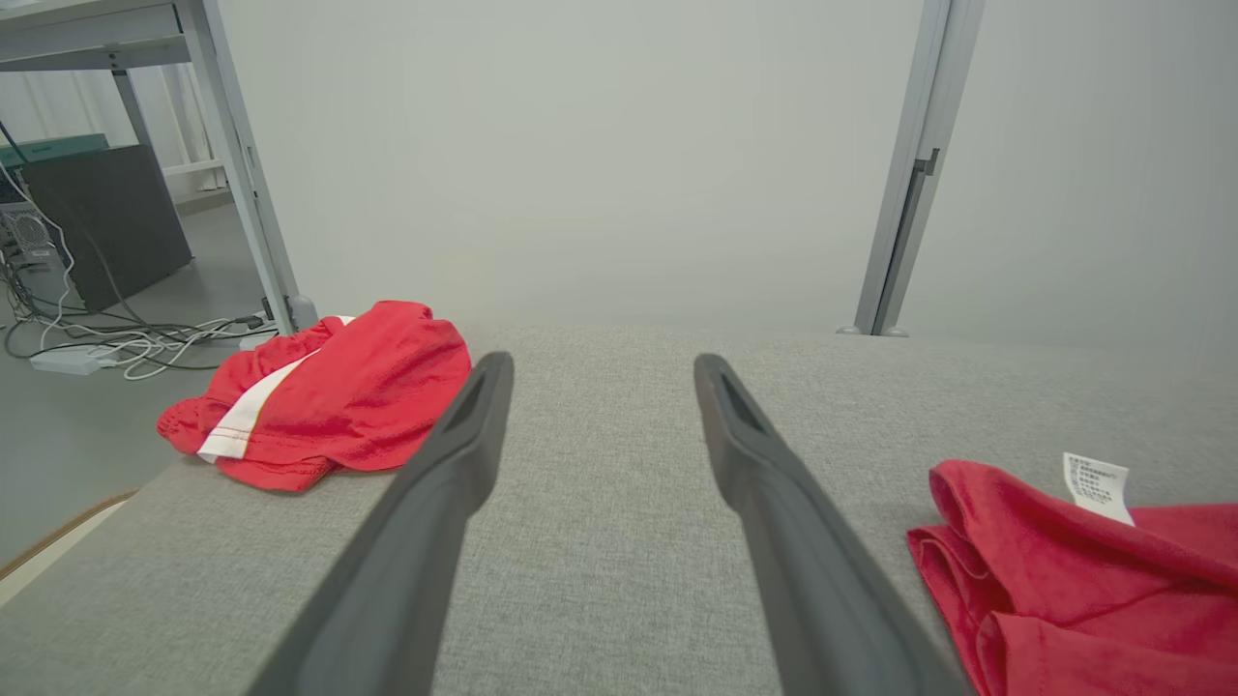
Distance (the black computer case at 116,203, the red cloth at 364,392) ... 1.82 meters.
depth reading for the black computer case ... 1.38 meters.
